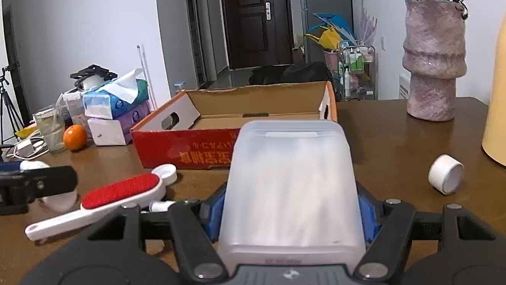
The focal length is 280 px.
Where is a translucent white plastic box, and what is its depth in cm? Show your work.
Position in the image: (289, 189)
Edge pixels: (224, 197), (357, 194)
Size in the image = √((357 - 224)² + (197 - 194)²) = 133 px
True size ≈ 5.4 cm
Distance from the camera = focal length × true size / size in the image = 280 × 5.4 / 133 = 11.4 cm
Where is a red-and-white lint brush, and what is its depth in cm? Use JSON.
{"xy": [103, 199], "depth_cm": 30.3}
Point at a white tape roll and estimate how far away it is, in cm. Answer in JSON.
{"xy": [445, 175], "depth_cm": 29.6}
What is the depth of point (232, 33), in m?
4.63
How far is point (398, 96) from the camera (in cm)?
151.2
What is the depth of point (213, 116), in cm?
62.8
